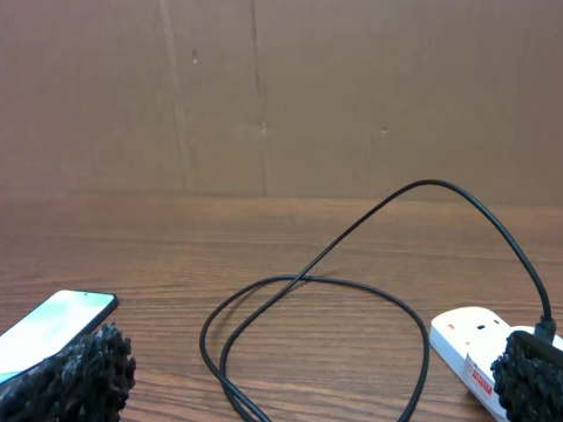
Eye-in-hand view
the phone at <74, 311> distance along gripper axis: 0.229 m
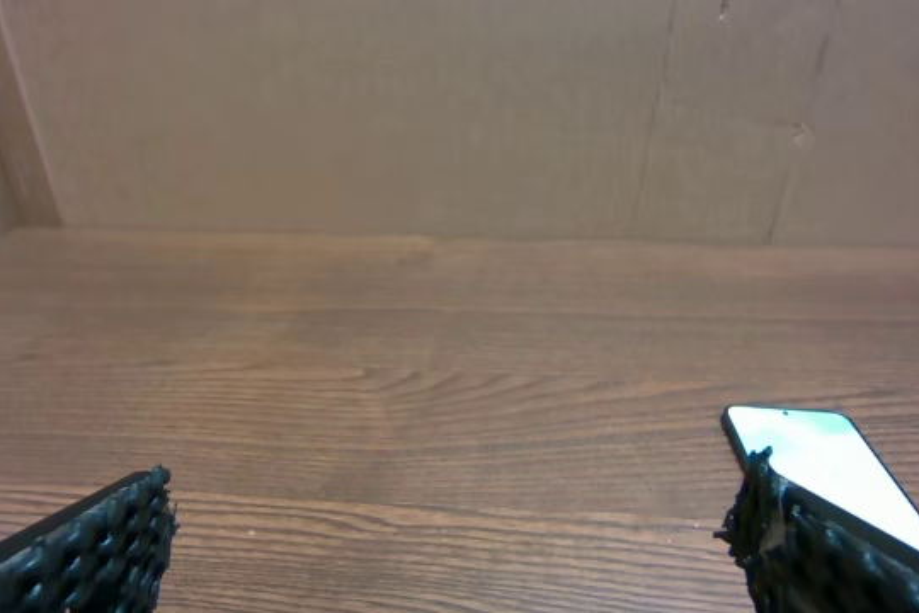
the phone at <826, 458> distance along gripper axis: 0.174 m
